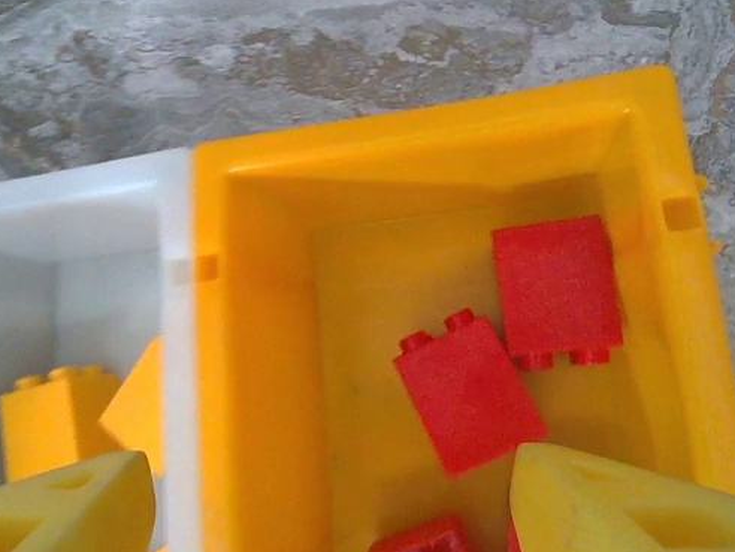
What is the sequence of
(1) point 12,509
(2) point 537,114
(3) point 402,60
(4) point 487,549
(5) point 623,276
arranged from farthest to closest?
(3) point 402,60
(4) point 487,549
(5) point 623,276
(2) point 537,114
(1) point 12,509

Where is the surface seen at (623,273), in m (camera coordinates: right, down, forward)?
(0.070, -0.001, 0.165)

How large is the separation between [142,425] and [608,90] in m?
0.174

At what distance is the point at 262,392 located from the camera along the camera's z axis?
6.36 inches

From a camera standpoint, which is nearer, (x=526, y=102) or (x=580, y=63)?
(x=526, y=102)

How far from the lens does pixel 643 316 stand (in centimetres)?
15.1

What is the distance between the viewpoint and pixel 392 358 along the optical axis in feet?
0.698

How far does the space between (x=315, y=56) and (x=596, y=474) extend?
0.202 metres

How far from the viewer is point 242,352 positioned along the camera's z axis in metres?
0.152

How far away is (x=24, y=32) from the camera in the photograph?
0.273 metres

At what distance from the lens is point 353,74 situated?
23.3cm

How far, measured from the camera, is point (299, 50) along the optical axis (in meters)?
0.239

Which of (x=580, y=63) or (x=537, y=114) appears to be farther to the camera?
(x=580, y=63)

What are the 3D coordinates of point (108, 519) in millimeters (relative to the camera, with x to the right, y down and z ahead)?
(-35, 32, 76)

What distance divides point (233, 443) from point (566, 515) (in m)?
0.090

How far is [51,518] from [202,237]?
9.3 cm

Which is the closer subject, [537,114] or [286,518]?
[537,114]

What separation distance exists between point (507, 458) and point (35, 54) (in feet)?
0.914

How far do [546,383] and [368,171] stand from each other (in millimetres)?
98

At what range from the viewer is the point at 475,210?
211mm

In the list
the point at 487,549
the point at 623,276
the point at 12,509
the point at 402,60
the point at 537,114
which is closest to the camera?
the point at 12,509

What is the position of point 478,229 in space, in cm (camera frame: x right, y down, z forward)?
(3.9, -1.7, 21.1)

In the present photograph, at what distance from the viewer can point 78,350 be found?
24.2cm
